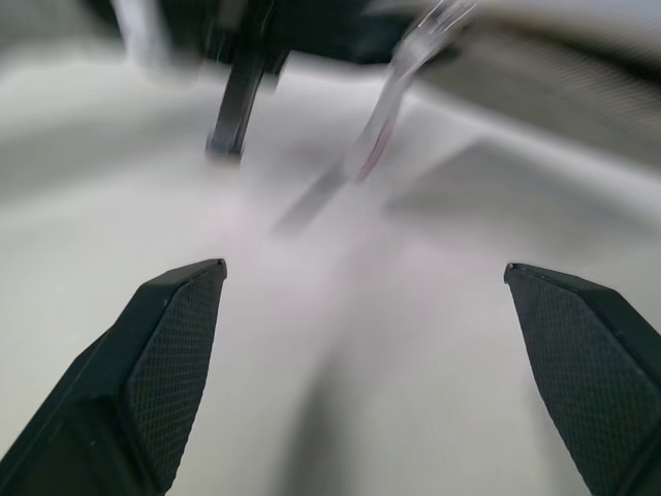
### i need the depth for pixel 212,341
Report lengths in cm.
9.2 centimeters

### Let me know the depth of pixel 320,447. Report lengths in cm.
13.5 centimeters

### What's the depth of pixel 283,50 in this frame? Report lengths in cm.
15.2 centimeters

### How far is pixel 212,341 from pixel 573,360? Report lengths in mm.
73 millimeters

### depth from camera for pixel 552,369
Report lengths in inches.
3.2 inches

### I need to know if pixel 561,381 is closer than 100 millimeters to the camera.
yes

